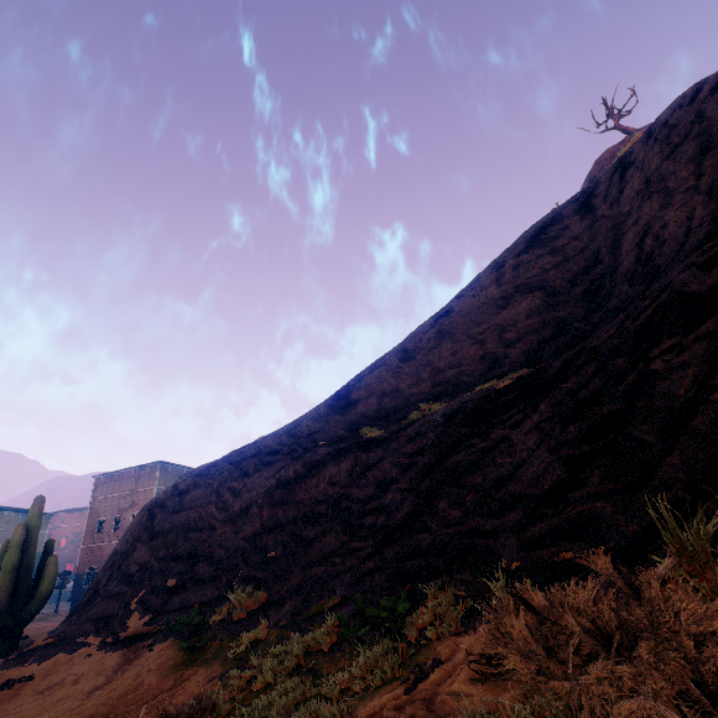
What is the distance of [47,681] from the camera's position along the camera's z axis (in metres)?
7.02

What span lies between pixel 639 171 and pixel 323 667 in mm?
12866

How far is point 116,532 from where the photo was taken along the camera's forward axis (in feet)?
110

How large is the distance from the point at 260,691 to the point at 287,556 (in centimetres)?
428

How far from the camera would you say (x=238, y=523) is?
37.2 ft

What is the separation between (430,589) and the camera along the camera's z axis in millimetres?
5093

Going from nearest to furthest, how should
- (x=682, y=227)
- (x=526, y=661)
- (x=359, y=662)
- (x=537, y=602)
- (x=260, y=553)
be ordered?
(x=526, y=661)
(x=537, y=602)
(x=359, y=662)
(x=682, y=227)
(x=260, y=553)

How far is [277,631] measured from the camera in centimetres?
620

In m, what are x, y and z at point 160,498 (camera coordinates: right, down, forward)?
(-7.50, 5.27, 14.76)

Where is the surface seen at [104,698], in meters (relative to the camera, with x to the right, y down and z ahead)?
(-3.75, 5.01, 5.77)

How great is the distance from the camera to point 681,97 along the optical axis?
981 centimetres

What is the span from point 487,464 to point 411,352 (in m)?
9.18

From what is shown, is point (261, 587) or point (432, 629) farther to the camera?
point (261, 587)

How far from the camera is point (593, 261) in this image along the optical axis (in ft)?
37.4

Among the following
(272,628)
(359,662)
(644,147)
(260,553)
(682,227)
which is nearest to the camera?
(359,662)

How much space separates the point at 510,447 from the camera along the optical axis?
6506mm

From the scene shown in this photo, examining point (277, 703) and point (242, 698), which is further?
point (242, 698)

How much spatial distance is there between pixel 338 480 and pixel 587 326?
24.8ft

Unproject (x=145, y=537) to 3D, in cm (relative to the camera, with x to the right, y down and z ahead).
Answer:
(-700, 587, 1282)

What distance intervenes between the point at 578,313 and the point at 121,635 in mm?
13314

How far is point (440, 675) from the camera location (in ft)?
10.1

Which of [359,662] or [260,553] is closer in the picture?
[359,662]

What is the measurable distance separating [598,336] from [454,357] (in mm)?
6929
